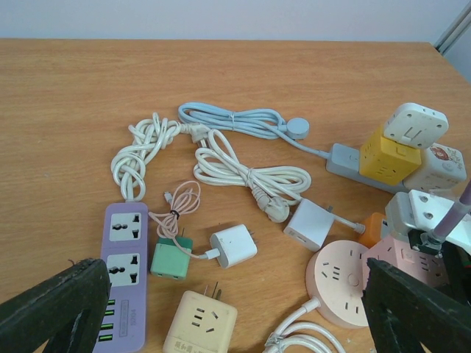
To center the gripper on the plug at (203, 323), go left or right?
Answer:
Left, judging by the image.
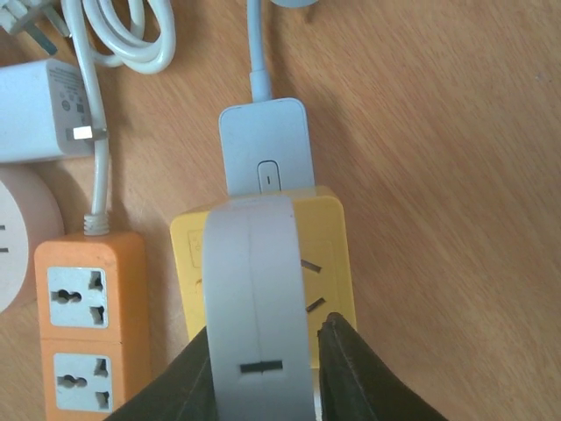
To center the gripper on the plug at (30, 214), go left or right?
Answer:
Left, judging by the image.
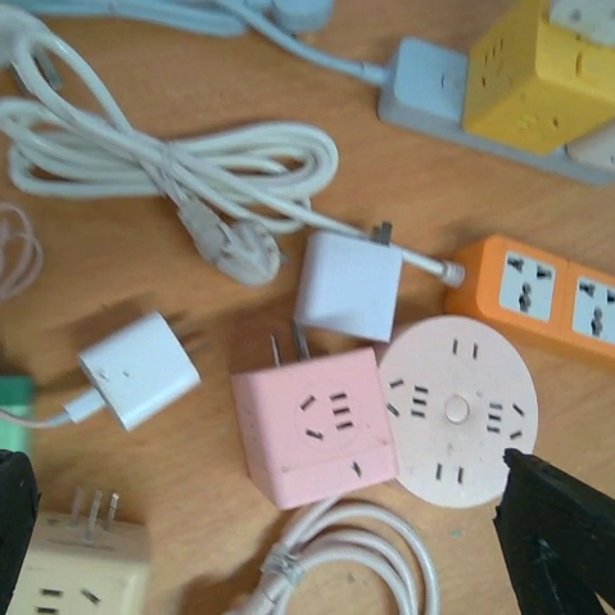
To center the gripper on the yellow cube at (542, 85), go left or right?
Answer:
Right, judging by the image.
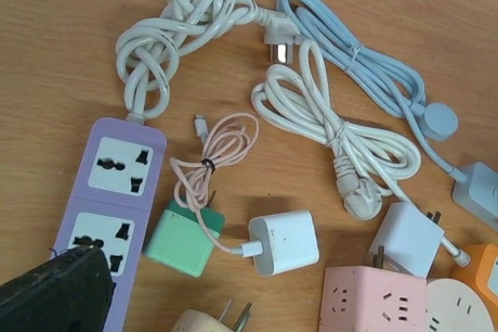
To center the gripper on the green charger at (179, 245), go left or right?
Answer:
Left, judging by the image.
